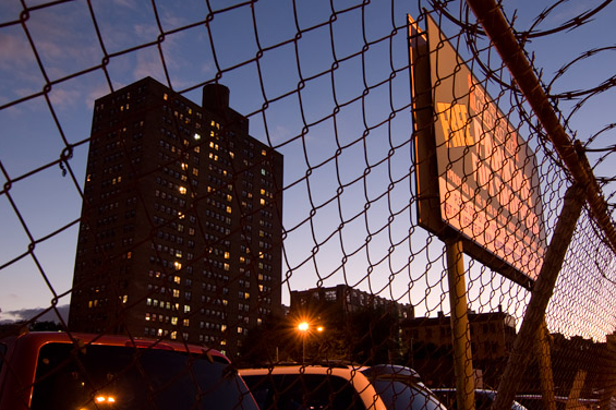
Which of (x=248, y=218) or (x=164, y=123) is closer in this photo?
(x=248, y=218)

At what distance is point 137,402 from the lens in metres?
2.55

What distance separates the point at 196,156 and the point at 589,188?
2.35 m

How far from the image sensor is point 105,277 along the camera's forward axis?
1413mm

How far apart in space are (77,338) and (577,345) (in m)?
4.11

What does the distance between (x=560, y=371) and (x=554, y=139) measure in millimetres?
2382

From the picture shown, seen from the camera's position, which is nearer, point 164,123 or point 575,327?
point 164,123

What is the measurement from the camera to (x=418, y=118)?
4.45 m

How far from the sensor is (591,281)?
5.07 meters

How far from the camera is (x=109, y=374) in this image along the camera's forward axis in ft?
8.57

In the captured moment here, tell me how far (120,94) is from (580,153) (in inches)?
103

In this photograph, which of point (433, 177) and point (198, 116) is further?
point (433, 177)

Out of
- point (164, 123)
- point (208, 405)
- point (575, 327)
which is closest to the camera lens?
point (164, 123)

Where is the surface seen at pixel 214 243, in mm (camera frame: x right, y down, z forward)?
(-234, 97, 1359)

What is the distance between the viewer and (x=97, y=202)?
133 cm

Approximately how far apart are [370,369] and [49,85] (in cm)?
356

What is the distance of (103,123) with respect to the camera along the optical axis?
1.93 meters

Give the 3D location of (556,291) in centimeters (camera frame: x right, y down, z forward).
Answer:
(184, 64, 395)

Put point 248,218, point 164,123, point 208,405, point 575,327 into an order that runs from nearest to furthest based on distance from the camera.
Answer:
1. point 248,218
2. point 164,123
3. point 208,405
4. point 575,327

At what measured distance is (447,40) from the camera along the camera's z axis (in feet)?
7.62

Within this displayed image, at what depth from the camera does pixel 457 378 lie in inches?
149

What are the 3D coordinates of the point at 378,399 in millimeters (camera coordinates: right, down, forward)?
(592, 1626, 4457)

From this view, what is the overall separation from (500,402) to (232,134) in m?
1.58
